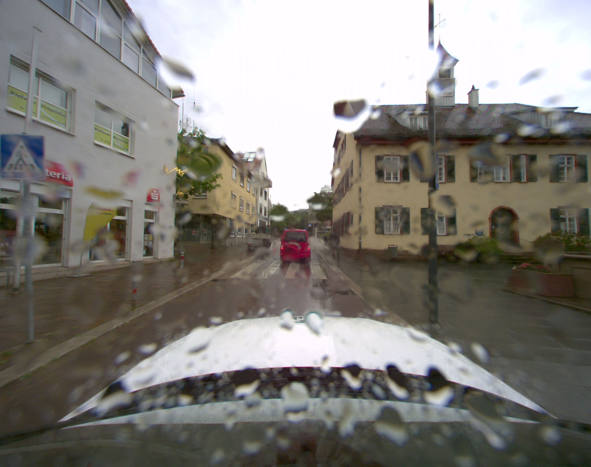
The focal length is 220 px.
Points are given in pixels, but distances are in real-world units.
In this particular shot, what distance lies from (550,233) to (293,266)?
14.4 metres

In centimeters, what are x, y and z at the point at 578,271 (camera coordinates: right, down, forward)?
(619, 86, 491)

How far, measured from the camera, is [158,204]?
11013 mm

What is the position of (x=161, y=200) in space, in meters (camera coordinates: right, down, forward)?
(-6.96, -1.56, 11.14)

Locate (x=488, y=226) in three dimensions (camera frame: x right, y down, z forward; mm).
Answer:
(10916, -349, 12747)

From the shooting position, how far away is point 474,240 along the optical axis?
1214cm

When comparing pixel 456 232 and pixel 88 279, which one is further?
pixel 456 232

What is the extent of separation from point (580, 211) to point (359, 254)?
12780mm

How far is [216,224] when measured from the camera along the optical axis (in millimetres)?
24714

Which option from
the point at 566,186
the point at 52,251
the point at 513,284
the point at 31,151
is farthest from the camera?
the point at 566,186

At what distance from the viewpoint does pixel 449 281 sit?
1255cm

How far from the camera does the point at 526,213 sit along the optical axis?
12.7 m

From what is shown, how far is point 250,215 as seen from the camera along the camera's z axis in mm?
34107

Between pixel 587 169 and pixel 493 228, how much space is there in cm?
532

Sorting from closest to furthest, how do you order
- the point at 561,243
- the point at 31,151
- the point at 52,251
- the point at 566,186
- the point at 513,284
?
1. the point at 31,151
2. the point at 513,284
3. the point at 52,251
4. the point at 561,243
5. the point at 566,186

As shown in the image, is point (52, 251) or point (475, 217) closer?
point (52, 251)

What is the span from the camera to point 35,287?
267 inches

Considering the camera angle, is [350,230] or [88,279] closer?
[88,279]

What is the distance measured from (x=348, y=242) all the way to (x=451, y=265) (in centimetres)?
592

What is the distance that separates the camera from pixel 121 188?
9243 millimetres

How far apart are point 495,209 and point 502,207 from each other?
1.98ft

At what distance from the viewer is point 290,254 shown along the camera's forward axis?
11.6 m

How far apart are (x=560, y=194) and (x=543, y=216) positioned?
162cm
